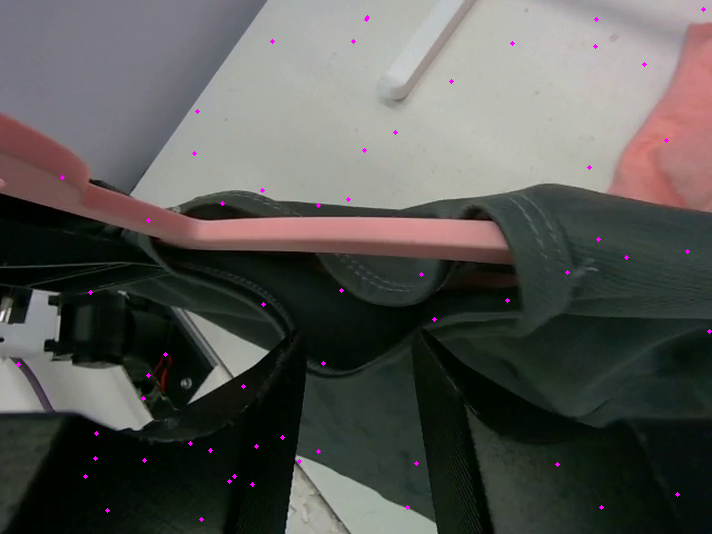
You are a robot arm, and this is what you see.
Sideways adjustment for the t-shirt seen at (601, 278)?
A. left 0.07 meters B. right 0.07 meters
B
